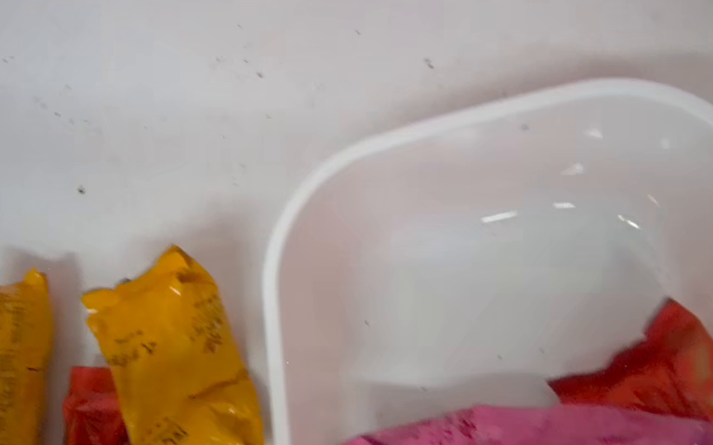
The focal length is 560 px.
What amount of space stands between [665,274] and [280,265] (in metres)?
0.158

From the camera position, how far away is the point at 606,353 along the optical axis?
0.225 m

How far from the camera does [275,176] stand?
0.287 metres

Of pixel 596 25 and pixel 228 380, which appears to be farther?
pixel 596 25

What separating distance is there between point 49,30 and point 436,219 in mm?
265

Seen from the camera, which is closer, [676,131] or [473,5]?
[676,131]

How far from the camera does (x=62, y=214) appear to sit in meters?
0.306

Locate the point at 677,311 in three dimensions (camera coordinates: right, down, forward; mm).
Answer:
(118, 32, 204)

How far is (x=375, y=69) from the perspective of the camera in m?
0.296

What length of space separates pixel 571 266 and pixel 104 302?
19.6 cm

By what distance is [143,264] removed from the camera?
28.6 centimetres

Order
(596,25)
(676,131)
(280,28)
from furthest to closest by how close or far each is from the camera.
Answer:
(280,28) > (596,25) > (676,131)

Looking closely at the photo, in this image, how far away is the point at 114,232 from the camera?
0.295m

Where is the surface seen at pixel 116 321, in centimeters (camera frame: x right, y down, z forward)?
(-9.7, 3.8, 21.7)

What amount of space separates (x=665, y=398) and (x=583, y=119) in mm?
97

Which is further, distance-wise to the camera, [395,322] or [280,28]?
[280,28]

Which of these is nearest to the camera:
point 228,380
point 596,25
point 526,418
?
point 526,418

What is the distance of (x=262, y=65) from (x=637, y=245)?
0.668 ft

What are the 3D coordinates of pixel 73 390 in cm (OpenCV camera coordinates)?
(-13.3, 7.4, 24.8)

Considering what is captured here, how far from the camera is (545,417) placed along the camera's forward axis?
0.183m

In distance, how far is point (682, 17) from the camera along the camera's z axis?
0.272 meters

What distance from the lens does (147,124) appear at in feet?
1.031

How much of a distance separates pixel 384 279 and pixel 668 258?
0.119 m
